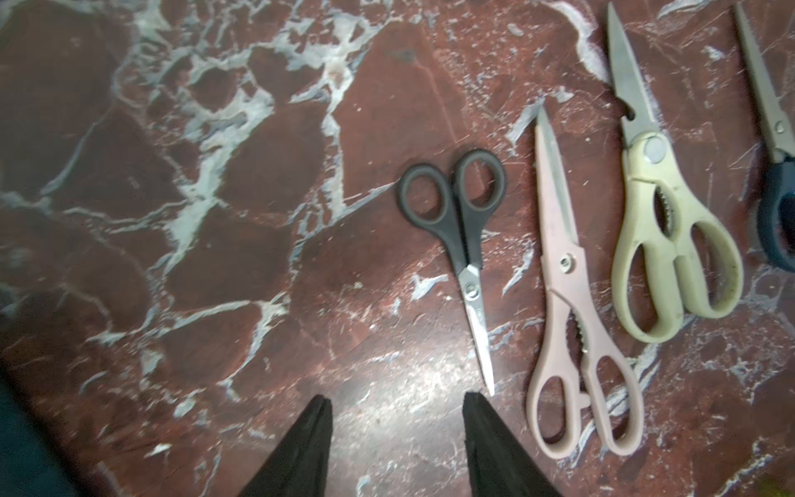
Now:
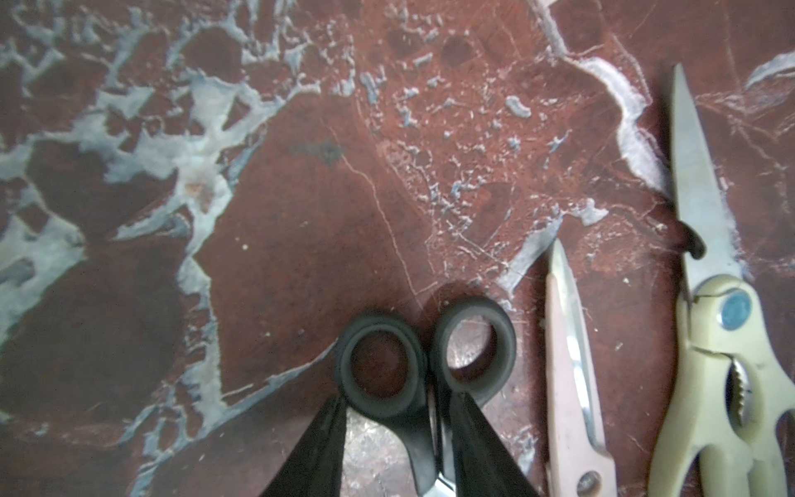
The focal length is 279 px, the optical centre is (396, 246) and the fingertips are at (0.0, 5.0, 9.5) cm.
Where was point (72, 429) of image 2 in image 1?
[260, 215]
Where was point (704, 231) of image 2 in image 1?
[634, 104]
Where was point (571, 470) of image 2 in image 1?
[556, 251]
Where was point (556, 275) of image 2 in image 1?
[541, 127]
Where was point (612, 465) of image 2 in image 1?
[583, 252]
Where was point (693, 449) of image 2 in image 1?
[635, 243]
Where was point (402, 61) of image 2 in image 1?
[447, 4]
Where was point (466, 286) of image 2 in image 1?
[487, 138]
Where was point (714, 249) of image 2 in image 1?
[641, 115]
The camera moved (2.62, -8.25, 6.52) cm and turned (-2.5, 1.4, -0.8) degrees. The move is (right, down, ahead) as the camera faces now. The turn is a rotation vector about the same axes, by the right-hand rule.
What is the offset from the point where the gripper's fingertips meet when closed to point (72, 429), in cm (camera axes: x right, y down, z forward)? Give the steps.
Same point in image 1: (260, 215)
Lens distortion: small
With the camera's turn undone = (260, 215) rotated by (2.5, -1.4, 0.8) degrees = (251, 200)
Shift in y = 200 - 429 = -229 px
Pixels from centre = 200 - 246 = -46 px
Depth = (focal length * move down - pixels from centre * move ahead) / shift = (279 * (-8.25) - (-46) * 6.52) / (-229) = (-2301.75 - (-299.92)) / (-229) = -2001.83 / (-229) = 8.7 cm
Right of the camera ~ -10.2 cm
Down from the camera ~ 5.4 cm
From the fingertips = (right, down, depth) - fingertips = (-10.2, 5.4, 8.7) - (0.0, 5.0, 9.5) = (-10.2, 0.4, -0.8) cm
Between the fingers? no
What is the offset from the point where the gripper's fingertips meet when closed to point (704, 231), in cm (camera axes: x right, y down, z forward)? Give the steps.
Same point in image 1: (634, 104)
Lens distortion: small, but non-square pixels can throw off triangulation
Depth by eye ~ 10.5 cm
Right of the camera = (x - centre x) * depth / focal length = (704 - 396) * 10.5 / 279 = 11.6 cm
Down from the camera = (y - centre y) * depth / focal length = (231 - 246) * 10.5 / 279 = -0.6 cm
From the fingertips = (right, down, depth) - fingertips = (11.6, -0.6, 10.5) - (0.0, 5.0, 9.5) = (11.6, -5.6, 1.0) cm
Between the fingers? no
